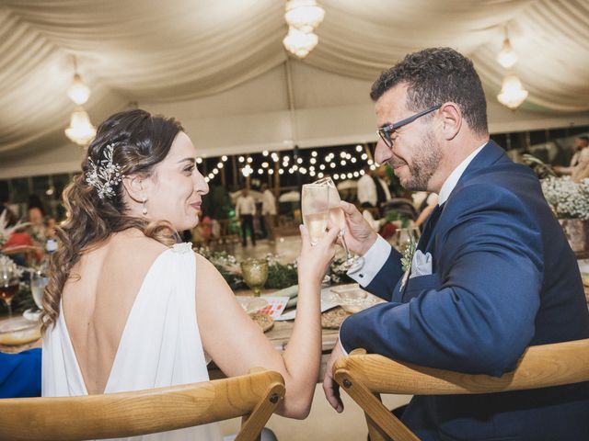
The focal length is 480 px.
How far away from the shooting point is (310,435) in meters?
2.91

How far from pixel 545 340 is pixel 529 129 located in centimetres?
1299

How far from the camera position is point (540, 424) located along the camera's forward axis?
1.11 m

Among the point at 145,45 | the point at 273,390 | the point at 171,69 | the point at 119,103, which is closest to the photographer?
the point at 273,390

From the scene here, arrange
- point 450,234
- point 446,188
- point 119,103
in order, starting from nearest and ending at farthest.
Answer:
point 450,234, point 446,188, point 119,103

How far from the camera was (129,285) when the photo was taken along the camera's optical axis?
1.22m

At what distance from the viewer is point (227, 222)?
14.2 meters

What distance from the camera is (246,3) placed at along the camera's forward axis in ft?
23.8

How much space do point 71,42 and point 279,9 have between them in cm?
345

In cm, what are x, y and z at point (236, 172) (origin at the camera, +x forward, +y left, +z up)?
(1847, 222, 186)

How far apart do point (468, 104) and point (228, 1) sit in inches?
248

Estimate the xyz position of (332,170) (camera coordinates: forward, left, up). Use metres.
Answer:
(18.56, -1.48, 1.94)

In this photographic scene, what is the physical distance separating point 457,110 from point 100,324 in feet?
3.78

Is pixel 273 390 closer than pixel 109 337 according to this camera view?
Yes

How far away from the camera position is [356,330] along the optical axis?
1113mm

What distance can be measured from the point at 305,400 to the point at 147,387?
1.37 ft

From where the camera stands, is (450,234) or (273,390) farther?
(450,234)

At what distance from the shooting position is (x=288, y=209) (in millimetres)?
15961

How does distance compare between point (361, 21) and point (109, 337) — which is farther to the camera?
point (361, 21)

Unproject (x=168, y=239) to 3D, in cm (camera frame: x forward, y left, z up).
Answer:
(138, 36, -5)

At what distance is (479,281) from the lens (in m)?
0.94

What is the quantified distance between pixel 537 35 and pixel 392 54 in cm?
270

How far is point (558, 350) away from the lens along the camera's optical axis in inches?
33.6
